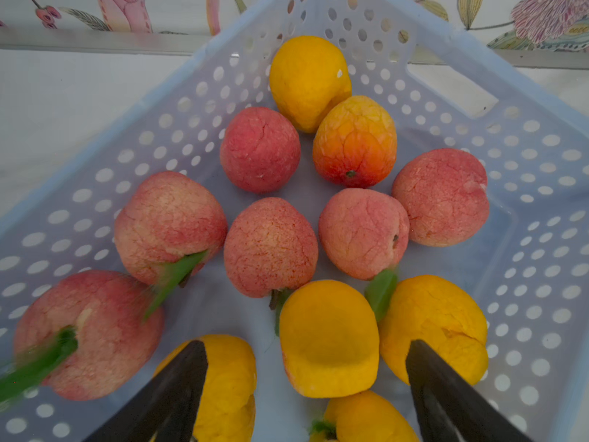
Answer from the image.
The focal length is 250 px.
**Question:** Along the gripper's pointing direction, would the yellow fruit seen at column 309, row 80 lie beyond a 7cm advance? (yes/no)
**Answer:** Yes

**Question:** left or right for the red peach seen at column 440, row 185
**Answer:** From what I can see, right.

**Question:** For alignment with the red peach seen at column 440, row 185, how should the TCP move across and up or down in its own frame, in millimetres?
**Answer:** To line the gripper up with the red peach seen at column 440, row 185 in its own frame, it should move 84mm to the right and 33mm up.

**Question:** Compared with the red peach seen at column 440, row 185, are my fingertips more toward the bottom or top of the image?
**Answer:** The fingertips are nearer the bottom of the image than the red peach seen at column 440, row 185.

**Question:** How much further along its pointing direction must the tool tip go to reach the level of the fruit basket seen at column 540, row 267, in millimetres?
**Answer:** Close to 64mm.

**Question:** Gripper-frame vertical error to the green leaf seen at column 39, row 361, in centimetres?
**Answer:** The gripper's vertical error to the green leaf seen at column 39, row 361, expressed in its own frame, is 2.2cm down.

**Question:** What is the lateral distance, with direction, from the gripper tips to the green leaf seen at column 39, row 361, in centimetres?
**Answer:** Roughly 12.6cm to the left for the green leaf seen at column 39, row 361.

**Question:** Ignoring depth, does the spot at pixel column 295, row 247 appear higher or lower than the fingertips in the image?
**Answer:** The spot at pixel column 295, row 247 is higher in the image.

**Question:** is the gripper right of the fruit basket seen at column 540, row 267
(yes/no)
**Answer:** No

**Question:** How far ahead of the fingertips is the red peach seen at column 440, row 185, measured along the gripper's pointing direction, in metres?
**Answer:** 0.087m or so.

